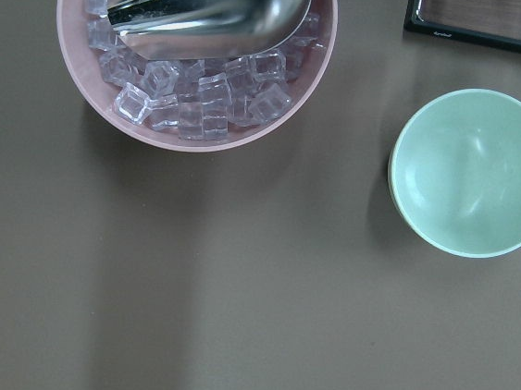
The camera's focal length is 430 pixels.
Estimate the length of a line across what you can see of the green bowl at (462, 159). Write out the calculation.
True size ≈ 13.1 cm
Opposite edges: (460, 91), (460, 255)
Size in the image = 255 - 91 = 164 px
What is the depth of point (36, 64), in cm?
39.8
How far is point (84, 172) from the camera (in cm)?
39.4
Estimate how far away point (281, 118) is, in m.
0.301
